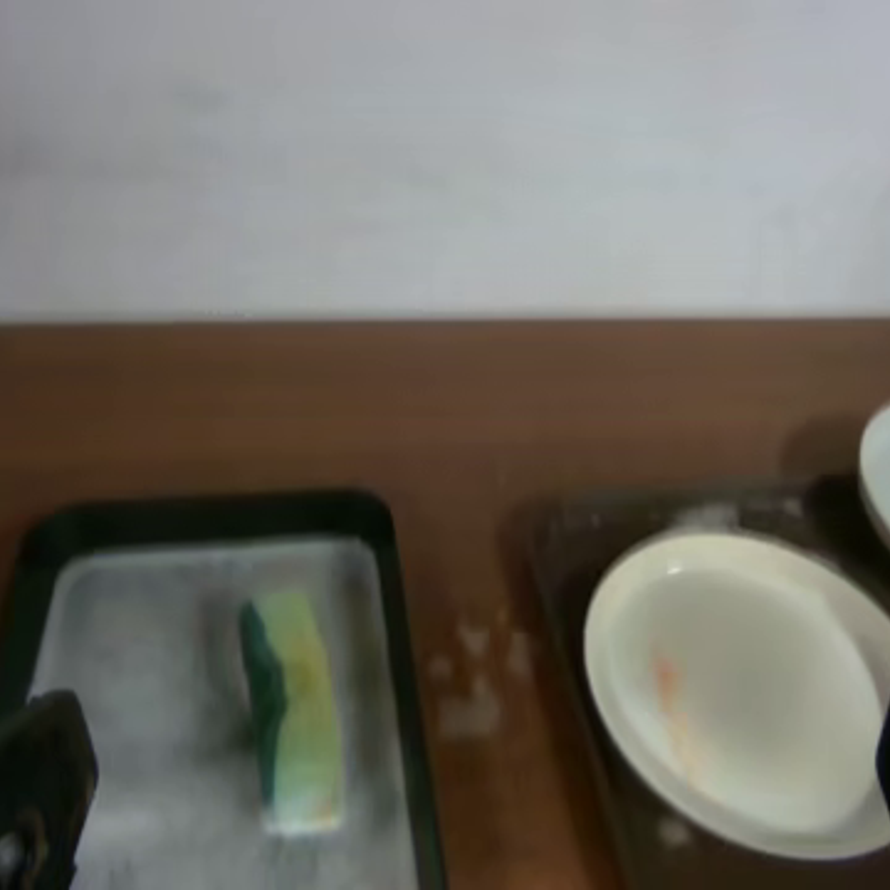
Input: If the camera image were accidentally flipped horizontally twice, which side of the gripper would the sponge at (283, 646) be on, left or right? Return JSON.
Output: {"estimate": "left"}
Input: Should someone who says the sponge at (283, 646) appears right of the gripper in the wrist camera view be corrected? Return JSON.
Output: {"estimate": "yes"}
Input: In a list sorted by increasing x-coordinate, would an object exactly at the image centre come before or after the smeared plate at (750, 656)? Return JSON.
Output: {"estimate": "before"}
